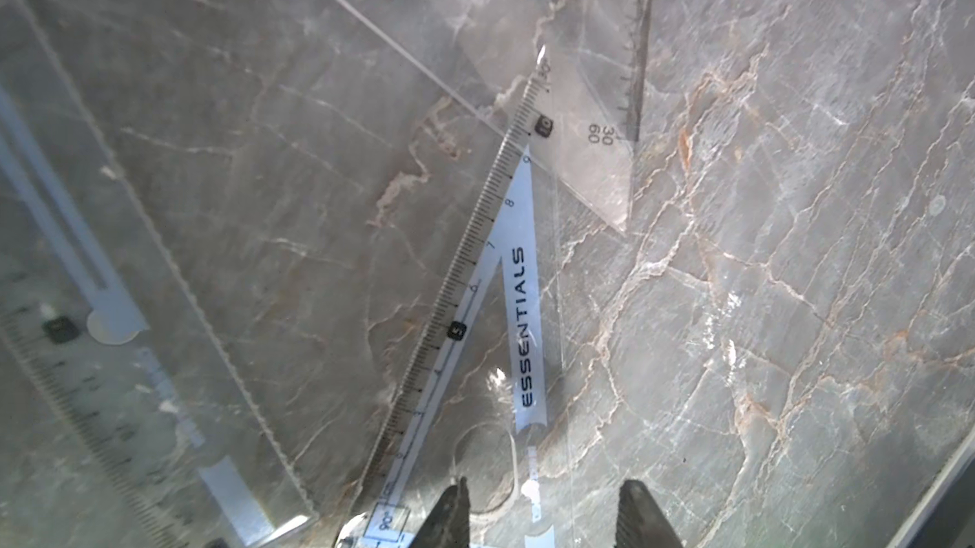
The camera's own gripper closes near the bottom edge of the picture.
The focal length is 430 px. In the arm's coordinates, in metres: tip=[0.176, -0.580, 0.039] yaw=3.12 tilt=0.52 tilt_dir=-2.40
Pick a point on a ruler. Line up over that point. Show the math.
Ruler: at (115, 350)
Where the gripper would land: (516, 467)
Offset right in the image ≈ -0.077 m
Offset up in the image ≈ 0.038 m
Image right, in the arm's axes = (cos(yaw), sin(yaw)) = (cos(3.12), sin(3.12)) = (-1.000, 0.022)
Image up, in the arm's axes = (-sin(yaw), cos(yaw)) = (-0.022, -1.000)
Move = offset right × image right + offset up × image up = -0.077 × (-1.000, 0.022) + 0.038 × (-0.022, -1.000) = (0.076, -0.040) m
New position = tip + move = (0.176, -0.580) + (0.076, -0.040) = (0.252, -0.620) m
Length of the move = √(0.076² + (-0.040)²) = 0.086 m
Lined up to begin with (within 0.02 m)? 0.086 ≥ 0.02, so no
